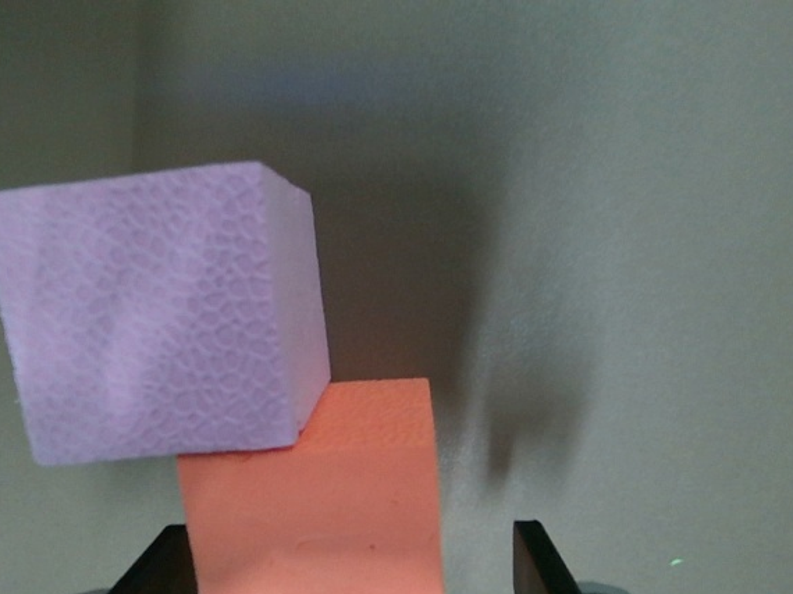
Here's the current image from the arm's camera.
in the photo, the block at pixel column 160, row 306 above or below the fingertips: Above
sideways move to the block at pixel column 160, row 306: Left 0.034m
